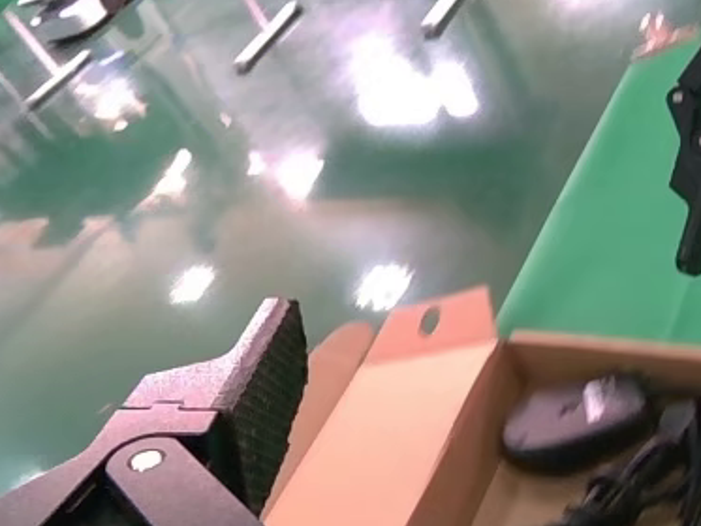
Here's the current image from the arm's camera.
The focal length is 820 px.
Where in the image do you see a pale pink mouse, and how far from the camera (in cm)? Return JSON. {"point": null, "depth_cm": null}
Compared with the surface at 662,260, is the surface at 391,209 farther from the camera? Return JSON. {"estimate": true}
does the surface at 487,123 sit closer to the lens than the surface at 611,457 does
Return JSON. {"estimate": false}
